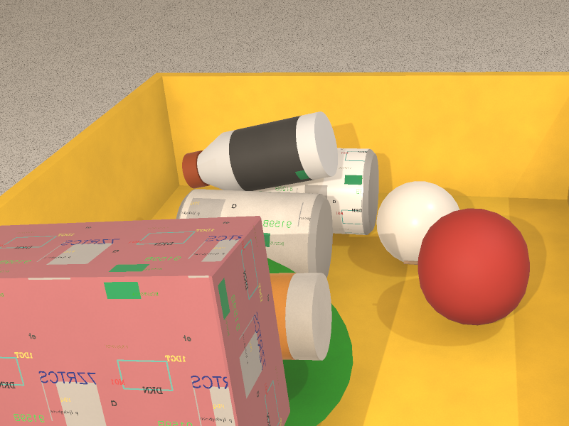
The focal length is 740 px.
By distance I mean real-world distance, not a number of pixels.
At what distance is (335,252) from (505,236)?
0.17 m

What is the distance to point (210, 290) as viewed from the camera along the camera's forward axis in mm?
251

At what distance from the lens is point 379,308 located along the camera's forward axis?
54.7 cm

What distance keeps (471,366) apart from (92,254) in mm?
291

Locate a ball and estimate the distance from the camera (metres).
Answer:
(411, 216), 0.558 metres

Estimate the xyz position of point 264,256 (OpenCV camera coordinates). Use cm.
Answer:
(-0.8, 1.8, 30.4)

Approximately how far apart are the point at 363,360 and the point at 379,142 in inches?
10.17

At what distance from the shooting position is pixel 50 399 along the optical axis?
287 millimetres

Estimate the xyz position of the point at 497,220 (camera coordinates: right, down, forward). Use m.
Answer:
(0.142, 0.005, 0.492)

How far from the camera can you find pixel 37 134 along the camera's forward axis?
94.6 centimetres

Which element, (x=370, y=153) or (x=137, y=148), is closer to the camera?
(x=370, y=153)

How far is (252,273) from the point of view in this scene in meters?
0.29

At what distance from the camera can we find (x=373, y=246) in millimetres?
627

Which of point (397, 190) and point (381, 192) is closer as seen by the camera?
point (397, 190)

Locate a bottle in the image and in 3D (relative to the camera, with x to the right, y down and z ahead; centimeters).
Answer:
(266,155), at (-1.4, -4.4, 56.5)

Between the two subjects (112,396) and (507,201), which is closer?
(112,396)

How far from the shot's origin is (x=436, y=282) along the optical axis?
0.49 metres

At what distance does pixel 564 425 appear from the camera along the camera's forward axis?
1.412ft

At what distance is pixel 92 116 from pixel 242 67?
0.26m
